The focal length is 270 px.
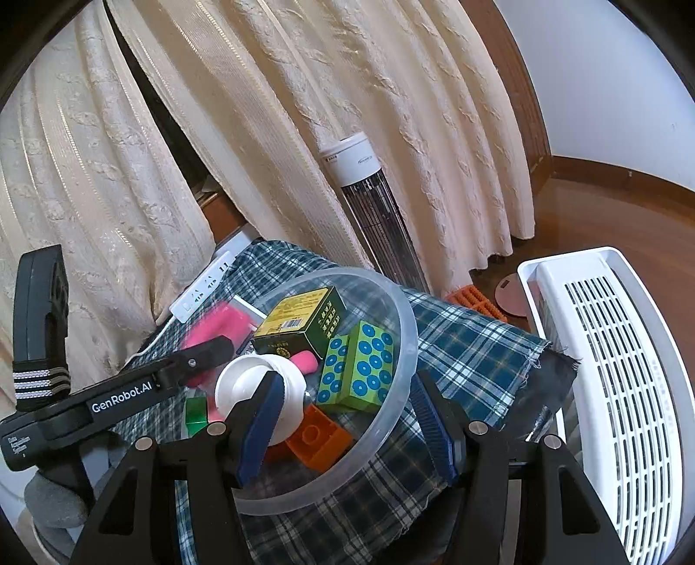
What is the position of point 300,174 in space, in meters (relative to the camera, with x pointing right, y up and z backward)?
(-0.100, 0.269, -0.493)

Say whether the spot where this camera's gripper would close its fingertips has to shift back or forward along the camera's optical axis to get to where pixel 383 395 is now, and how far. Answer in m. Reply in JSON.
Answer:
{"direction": "forward", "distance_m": 0.030}

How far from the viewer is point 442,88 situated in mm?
659

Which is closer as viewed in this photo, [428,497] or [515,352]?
[428,497]

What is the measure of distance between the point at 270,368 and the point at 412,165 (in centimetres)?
73.4

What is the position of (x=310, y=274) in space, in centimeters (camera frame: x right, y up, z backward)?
(-4.0, 3.3, -27.6)

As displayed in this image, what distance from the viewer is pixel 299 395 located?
0.162 meters

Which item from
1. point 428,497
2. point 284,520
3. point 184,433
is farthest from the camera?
point 184,433

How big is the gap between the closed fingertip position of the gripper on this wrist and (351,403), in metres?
0.036

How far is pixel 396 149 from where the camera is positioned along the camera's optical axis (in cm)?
68.1

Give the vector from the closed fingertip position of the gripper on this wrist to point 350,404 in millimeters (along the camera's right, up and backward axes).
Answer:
(-1, -24, -28)

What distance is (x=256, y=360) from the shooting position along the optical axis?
0.166 meters

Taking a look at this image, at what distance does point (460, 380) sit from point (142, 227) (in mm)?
673

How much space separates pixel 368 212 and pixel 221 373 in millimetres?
544

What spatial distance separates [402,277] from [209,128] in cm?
65.5

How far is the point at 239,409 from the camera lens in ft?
0.283

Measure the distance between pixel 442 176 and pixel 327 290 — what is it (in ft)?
2.669

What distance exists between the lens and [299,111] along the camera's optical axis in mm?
502

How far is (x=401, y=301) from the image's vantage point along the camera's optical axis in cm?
18.5

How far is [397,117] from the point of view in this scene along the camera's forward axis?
0.601 meters

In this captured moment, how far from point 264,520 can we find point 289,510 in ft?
0.181

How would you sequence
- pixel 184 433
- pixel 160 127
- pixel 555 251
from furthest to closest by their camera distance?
1. pixel 555 251
2. pixel 160 127
3. pixel 184 433

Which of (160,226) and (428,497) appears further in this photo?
(160,226)

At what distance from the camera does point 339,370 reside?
7.37 inches

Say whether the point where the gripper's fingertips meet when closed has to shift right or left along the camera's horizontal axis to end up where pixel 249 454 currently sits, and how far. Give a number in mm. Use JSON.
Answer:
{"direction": "left", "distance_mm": 33}

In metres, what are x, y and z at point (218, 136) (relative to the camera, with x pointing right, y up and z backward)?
(-0.303, 0.393, -0.475)

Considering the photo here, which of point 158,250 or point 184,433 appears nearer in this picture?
point 184,433
